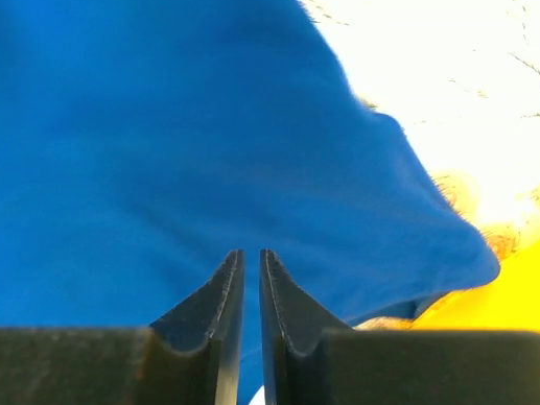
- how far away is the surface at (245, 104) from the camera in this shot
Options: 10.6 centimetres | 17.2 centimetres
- 17.2 centimetres
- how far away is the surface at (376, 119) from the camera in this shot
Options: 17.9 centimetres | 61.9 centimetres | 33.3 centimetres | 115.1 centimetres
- 17.9 centimetres
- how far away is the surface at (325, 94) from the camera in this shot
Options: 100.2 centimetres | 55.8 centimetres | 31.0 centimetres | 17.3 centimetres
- 17.3 centimetres
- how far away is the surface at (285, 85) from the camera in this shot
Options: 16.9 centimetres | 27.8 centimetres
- 16.9 centimetres
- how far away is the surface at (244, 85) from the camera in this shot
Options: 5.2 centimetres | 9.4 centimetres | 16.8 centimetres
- 16.8 centimetres
